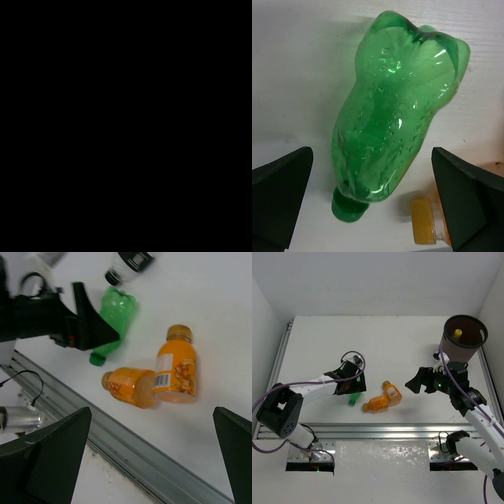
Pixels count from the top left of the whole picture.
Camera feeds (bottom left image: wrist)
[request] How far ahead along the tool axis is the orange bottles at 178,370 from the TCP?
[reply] Around 12 cm to go.
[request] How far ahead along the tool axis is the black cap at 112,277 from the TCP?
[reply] Around 36 cm to go.
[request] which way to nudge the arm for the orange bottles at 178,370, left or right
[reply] Right, as far as I can tell.
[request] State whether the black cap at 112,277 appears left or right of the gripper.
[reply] Hmm, left.
